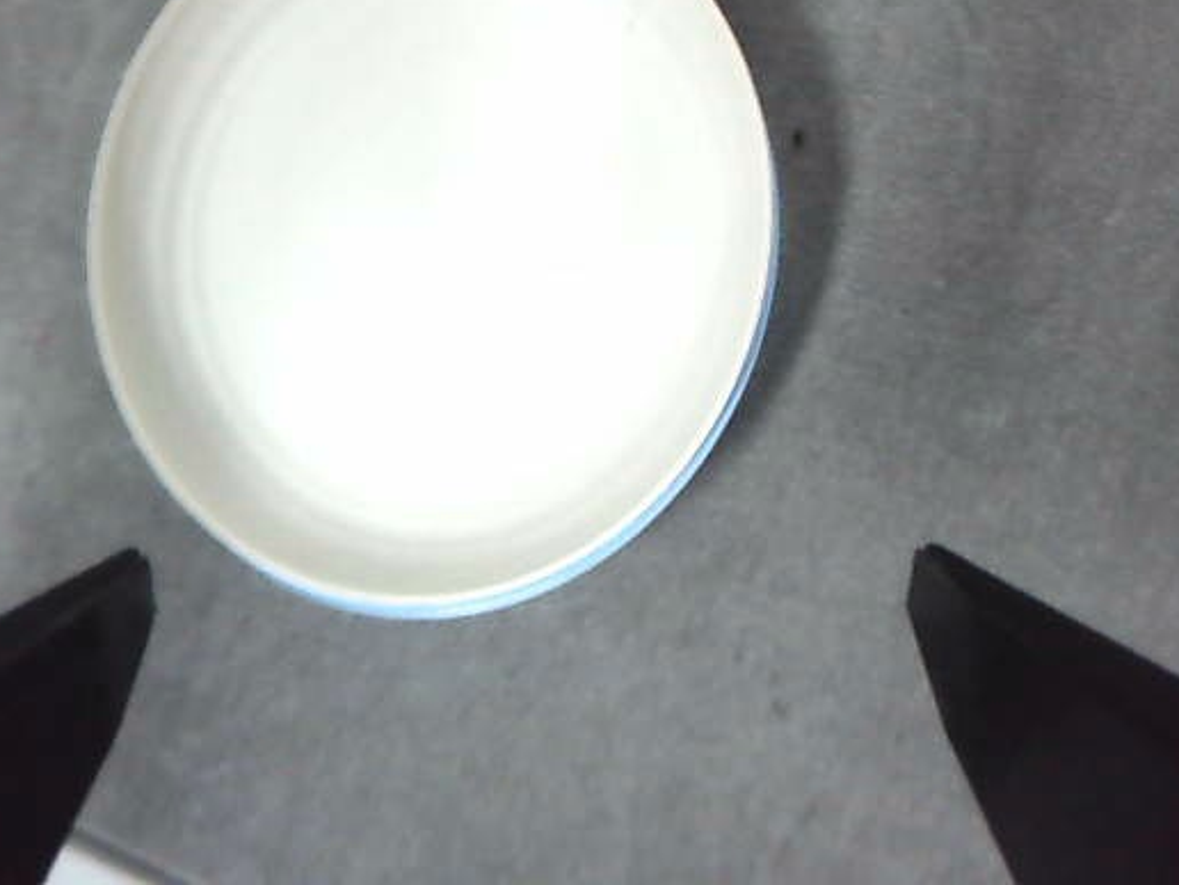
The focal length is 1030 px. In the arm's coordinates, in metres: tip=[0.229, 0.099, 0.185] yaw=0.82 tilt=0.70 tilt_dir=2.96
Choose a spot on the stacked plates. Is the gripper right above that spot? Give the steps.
Stacked plates: at (432, 225)
Spot straight below the gripper: (785, 563)
Offset right in the image: about -0.098 m
Offset up in the image: about 0.097 m
Image right, in the arm's axes = (cos(yaw), sin(yaw)) = (cos(0.82), sin(0.82)) = (0.682, 0.731)
Image up, in the arm's axes = (-sin(yaw), cos(yaw)) = (-0.731, 0.682)
Move = offset right * image right + offset up * image up = -0.098 * (0.682, 0.731) + 0.097 * (-0.731, 0.682) = (-0.138, -0.005) m
Goal = tip + move = (0.229, 0.099) + (-0.138, -0.005) = (0.091, 0.094) m
Length of the move = sqrt((-0.138)^2 + (-0.005)^2) = 0.138 m
Lined up (within 0.02 m)? 0.138 >= 0.02, so no
